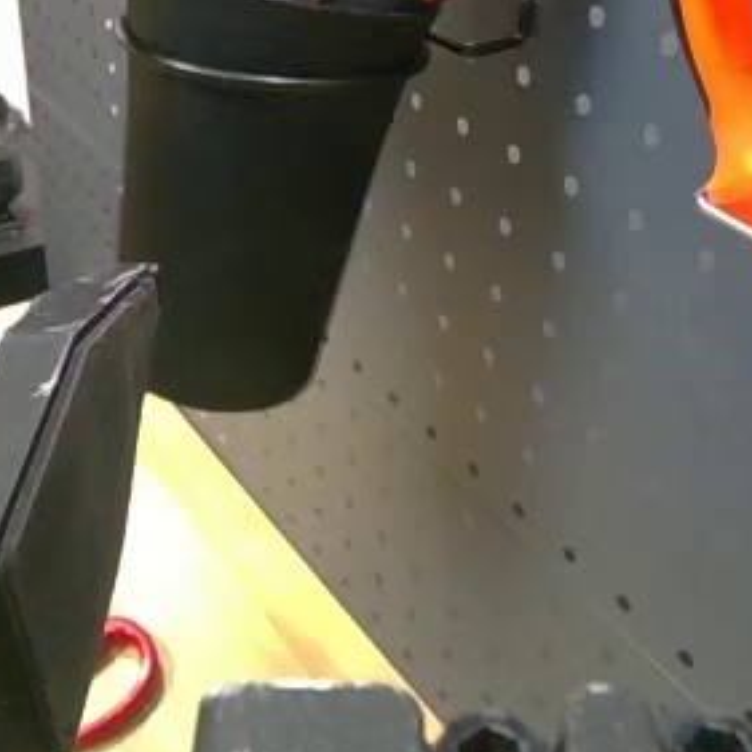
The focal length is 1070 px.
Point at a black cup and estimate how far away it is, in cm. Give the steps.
Location: (260, 97)
Opposite edges: (127, 171), (371, 179)
Size in pixels = √((371 − 127)² + (179 − 171)²) = 244 px
Physical size ≈ 6.3 cm
Depth = focal length × physical size / size in pixels = 1070 × 6.3 / 244 = 27.6 cm
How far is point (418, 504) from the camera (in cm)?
41.6
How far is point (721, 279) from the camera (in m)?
0.264
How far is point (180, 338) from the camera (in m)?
0.286
